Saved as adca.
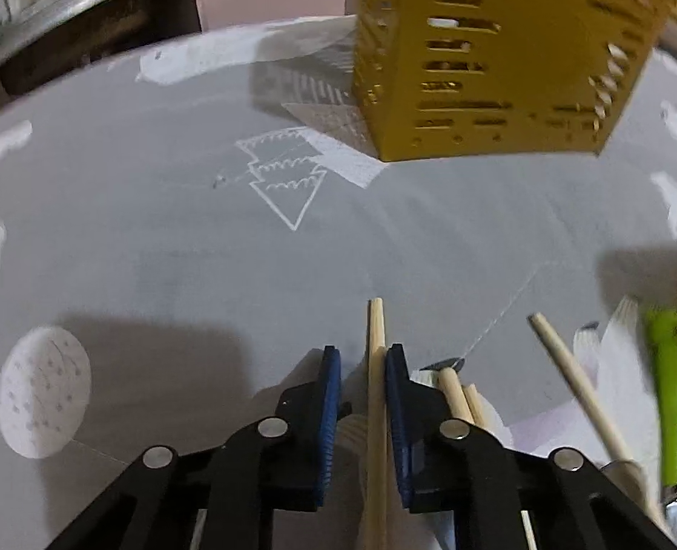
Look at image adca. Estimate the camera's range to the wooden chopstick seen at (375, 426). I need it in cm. 11.4 cm
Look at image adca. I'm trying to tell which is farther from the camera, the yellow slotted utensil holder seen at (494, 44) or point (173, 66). Point (173, 66)
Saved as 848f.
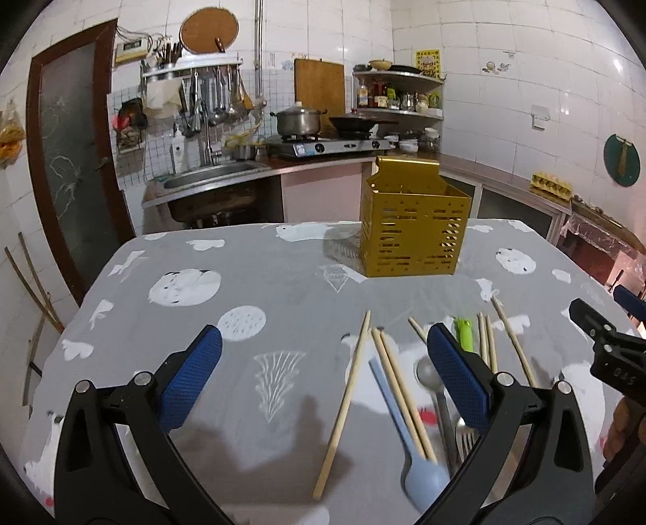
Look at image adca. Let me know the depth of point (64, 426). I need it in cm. 10.7 cm
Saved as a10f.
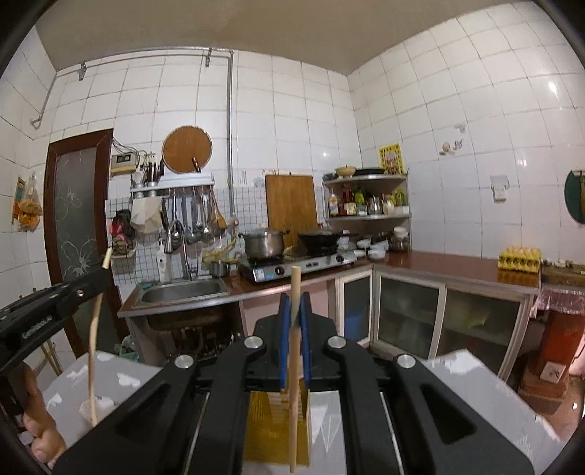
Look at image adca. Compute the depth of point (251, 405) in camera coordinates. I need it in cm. 11.7 cm
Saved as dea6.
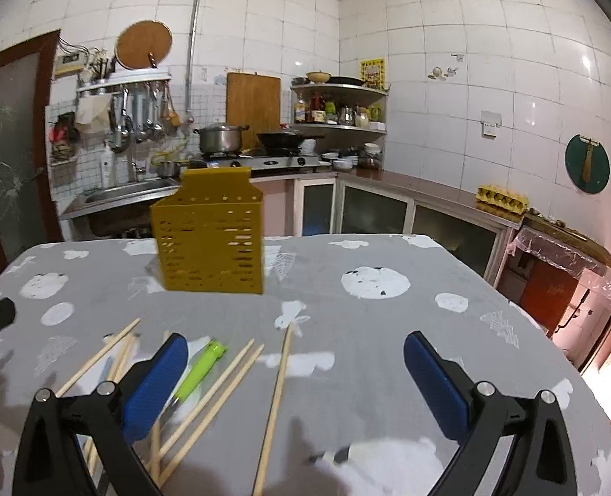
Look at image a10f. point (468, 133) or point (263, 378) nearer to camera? Point (263, 378)
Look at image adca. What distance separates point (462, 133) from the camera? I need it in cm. 16.5 cm
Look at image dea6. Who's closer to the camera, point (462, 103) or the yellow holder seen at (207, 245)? The yellow holder seen at (207, 245)
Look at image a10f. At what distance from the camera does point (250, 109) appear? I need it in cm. 160.3 cm
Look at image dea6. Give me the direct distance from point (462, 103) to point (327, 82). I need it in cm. 98.6 cm
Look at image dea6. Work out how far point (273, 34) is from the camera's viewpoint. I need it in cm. 151.0 cm
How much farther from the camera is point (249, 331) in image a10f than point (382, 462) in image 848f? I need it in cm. 95.4 cm
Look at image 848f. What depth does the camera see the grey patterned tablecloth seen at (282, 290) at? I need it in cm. 33.8 cm
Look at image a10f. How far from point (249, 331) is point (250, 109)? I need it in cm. 162.9 cm
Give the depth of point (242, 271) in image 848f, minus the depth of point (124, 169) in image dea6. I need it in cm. -88.0 cm
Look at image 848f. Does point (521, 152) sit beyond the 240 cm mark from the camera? No
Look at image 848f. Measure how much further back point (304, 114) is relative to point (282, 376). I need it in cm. 95.3 cm
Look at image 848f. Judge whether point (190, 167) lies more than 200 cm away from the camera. No
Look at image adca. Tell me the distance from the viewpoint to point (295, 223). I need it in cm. 15.2 cm
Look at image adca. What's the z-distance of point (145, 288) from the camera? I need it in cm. 13.7 cm
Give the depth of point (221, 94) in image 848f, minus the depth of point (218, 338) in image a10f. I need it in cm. -26.2 cm
